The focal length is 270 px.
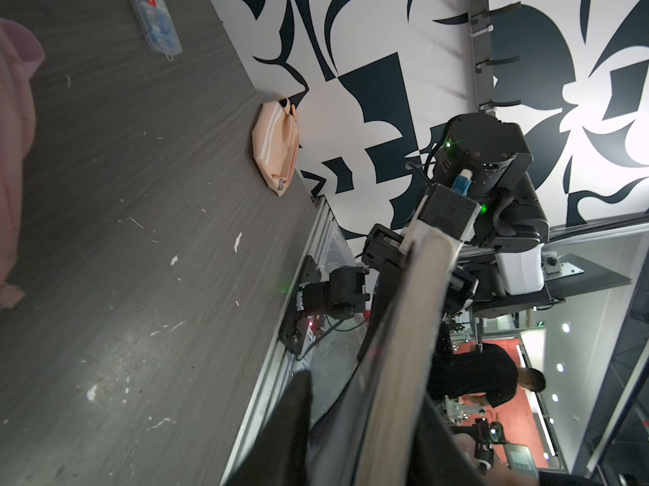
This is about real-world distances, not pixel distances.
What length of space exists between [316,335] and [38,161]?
0.489 meters

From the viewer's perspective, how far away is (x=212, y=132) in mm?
443

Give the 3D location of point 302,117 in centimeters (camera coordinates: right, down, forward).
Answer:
(-4.9, -28.4, 65.5)

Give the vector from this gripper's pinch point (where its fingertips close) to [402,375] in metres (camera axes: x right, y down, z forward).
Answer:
(0.010, -0.018, -0.031)

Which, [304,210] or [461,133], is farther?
[304,210]

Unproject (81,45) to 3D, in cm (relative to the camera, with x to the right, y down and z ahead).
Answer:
(-24.7, -19.0, 29.8)

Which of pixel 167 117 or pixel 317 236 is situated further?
pixel 317 236

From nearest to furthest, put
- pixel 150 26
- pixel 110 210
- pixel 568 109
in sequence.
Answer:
pixel 110 210, pixel 150 26, pixel 568 109

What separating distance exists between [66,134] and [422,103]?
1.907 ft

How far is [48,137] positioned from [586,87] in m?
0.826

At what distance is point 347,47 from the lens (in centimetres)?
54.2

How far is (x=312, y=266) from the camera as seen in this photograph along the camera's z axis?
0.640 metres

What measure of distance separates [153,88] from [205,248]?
0.201 metres

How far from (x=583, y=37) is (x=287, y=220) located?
2.136ft

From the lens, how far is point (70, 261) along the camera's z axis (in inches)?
10.38

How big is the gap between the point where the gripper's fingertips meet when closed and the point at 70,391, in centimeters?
27.5

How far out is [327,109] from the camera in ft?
2.070

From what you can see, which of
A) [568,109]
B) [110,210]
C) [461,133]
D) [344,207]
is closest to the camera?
[461,133]

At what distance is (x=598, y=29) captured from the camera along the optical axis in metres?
0.430

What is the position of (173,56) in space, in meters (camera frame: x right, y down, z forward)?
(-0.210, -0.246, 0.396)

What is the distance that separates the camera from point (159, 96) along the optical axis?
369 mm

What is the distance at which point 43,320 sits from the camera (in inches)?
9.59

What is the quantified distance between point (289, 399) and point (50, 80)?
0.357m

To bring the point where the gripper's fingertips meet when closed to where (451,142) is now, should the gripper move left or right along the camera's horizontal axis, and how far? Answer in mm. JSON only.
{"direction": "right", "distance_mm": 95}

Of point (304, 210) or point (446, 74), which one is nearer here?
point (446, 74)

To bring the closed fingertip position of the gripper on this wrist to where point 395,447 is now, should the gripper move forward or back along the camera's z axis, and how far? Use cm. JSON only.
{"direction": "back", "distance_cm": 3.6}

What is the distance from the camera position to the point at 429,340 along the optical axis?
67mm
